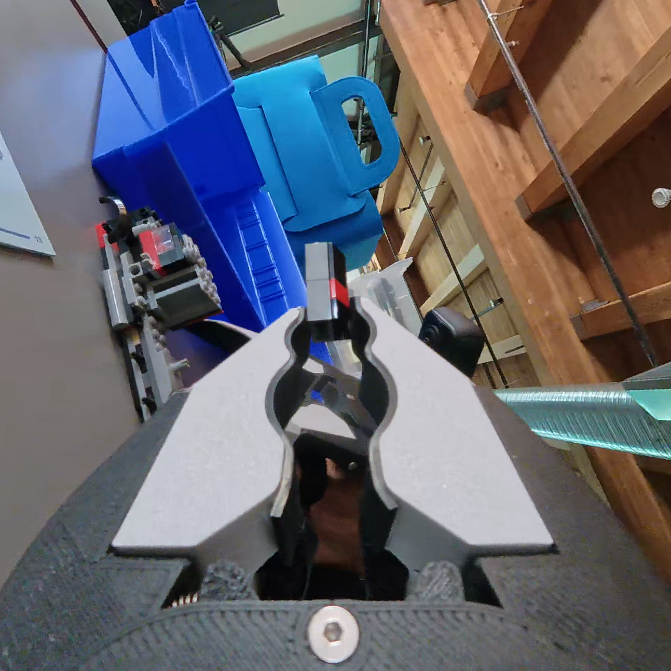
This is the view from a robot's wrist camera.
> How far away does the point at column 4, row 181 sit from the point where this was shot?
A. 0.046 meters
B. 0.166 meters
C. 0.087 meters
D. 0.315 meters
B
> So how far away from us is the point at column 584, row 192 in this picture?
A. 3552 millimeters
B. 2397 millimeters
A
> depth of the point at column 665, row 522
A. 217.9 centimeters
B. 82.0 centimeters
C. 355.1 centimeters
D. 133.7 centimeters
C
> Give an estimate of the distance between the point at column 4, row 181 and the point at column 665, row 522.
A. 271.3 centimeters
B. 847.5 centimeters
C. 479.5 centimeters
C
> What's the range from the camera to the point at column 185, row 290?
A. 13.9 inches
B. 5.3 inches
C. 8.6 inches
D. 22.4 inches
C
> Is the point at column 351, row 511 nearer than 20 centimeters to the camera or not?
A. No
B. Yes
A
